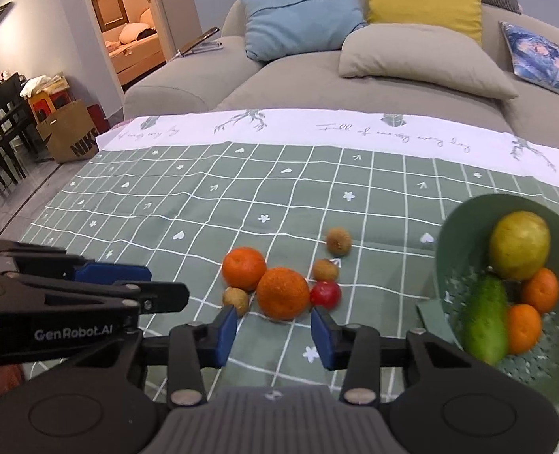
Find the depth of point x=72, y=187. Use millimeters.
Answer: That's 521mm.
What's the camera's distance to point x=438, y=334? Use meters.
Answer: That's 0.148m.
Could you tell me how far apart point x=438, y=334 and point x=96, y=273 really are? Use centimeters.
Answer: The distance is about 21.4cm.
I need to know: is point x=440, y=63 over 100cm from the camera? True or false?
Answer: false
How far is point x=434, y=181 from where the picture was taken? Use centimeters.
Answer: 36.2cm, roughly.
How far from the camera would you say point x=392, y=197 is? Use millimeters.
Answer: Point x=392, y=197 sits about 347mm away.
